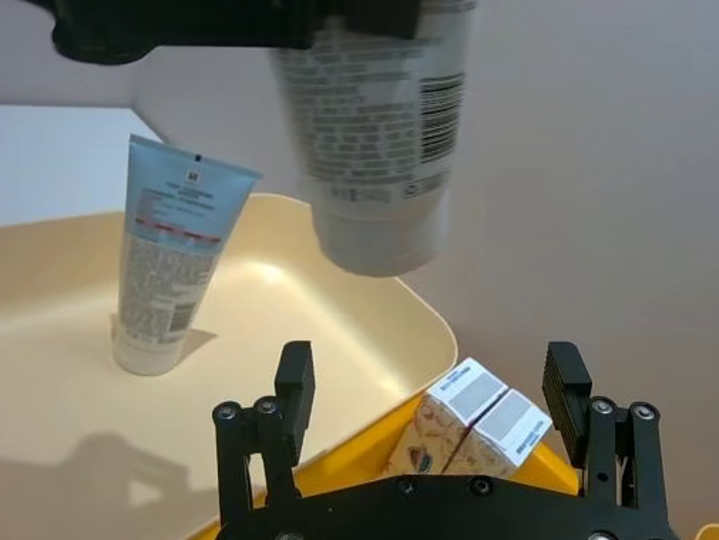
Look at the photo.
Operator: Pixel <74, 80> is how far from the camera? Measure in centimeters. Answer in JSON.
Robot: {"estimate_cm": 70.6}
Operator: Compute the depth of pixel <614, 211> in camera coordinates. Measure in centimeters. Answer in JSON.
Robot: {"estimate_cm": 35.8}
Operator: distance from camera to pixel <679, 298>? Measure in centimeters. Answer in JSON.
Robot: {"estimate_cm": 34.0}
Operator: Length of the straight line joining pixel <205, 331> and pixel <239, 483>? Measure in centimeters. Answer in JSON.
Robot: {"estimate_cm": 35.9}
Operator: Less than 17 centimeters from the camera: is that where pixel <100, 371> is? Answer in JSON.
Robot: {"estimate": false}
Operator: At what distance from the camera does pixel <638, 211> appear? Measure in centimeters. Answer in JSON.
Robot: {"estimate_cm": 34.7}
